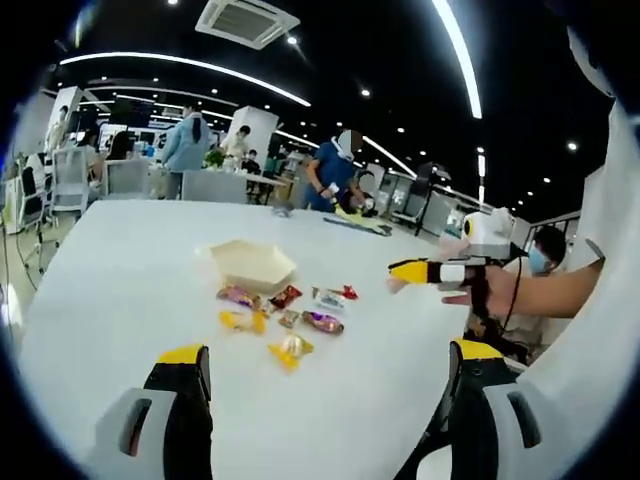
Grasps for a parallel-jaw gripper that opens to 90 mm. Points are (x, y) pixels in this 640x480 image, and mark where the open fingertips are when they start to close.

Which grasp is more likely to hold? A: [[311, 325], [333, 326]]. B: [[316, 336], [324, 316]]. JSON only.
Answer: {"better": "B", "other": "too_narrow"}

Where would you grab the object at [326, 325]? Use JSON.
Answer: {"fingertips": [[298, 318], [345, 330]]}

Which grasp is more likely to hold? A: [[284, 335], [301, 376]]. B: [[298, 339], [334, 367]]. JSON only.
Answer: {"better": "A", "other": "slips"}

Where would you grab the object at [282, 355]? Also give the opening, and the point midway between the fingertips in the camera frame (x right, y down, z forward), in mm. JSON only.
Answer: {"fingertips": [[278, 338], [307, 361]], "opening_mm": 60, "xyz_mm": [-50, 155, 292]}

